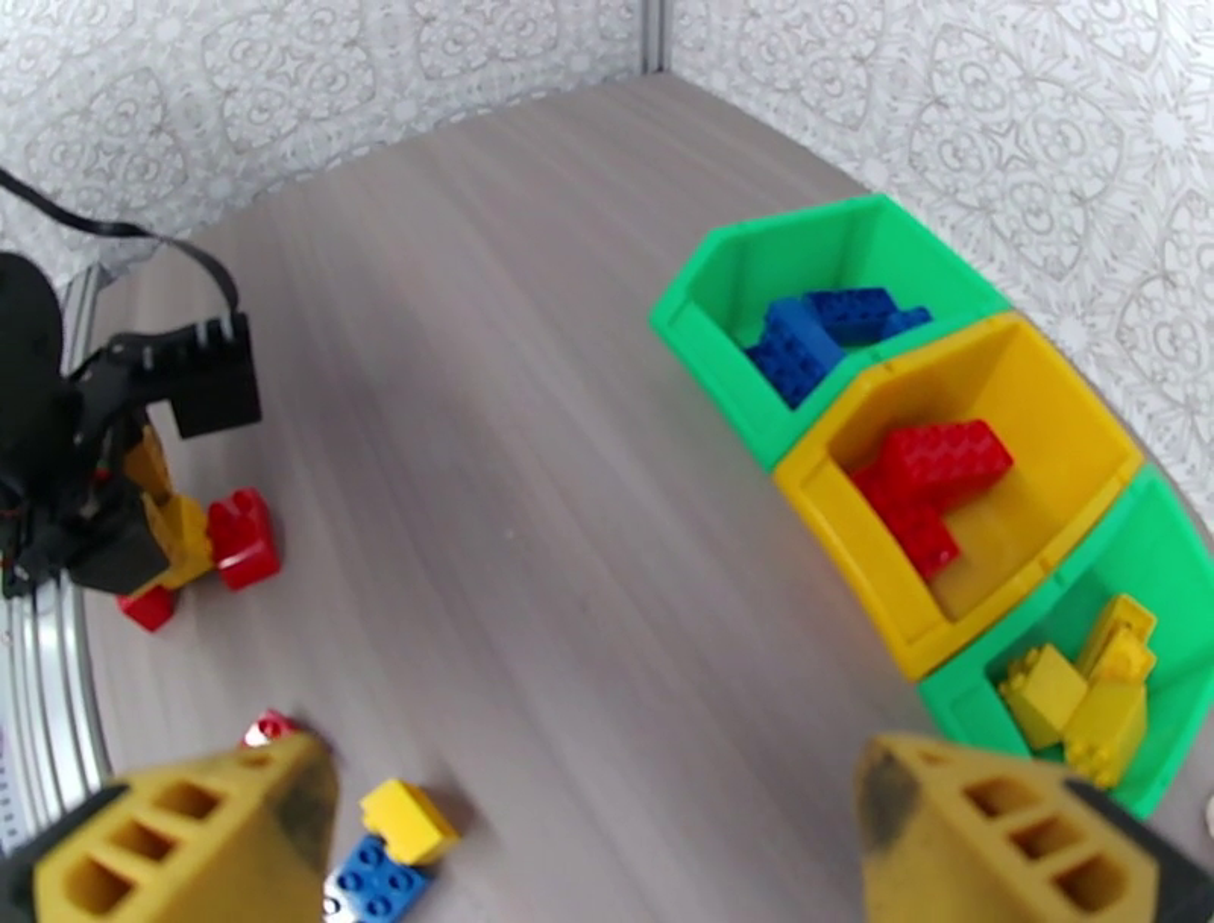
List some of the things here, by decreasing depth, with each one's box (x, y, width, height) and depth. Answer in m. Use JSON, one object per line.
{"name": "blue toy brick", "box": [804, 287, 94, 59], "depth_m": 0.371}
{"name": "green plastic bin", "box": [651, 194, 358, 277], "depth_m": 0.359}
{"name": "blue toy brick", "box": [747, 298, 98, 110], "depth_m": 0.343}
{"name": "blue toy brick", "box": [880, 307, 52, 33], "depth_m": 0.341}
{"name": "red toy brick", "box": [208, 489, 73, 102], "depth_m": 0.290}
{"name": "yellow plastic bin", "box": [775, 313, 368, 367], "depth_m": 0.281}
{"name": "red toy brick", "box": [882, 502, 77, 78], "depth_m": 0.276}
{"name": "red toy brick", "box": [879, 421, 135, 91], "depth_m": 0.274}
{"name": "yellow toy brick", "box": [123, 424, 52, 80], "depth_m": 0.257}
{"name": "yellow toy brick", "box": [999, 644, 89, 106], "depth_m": 0.219}
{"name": "yellow toy brick", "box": [360, 780, 100, 87], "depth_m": 0.204}
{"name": "blue toy brick", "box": [323, 835, 106, 88], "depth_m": 0.198}

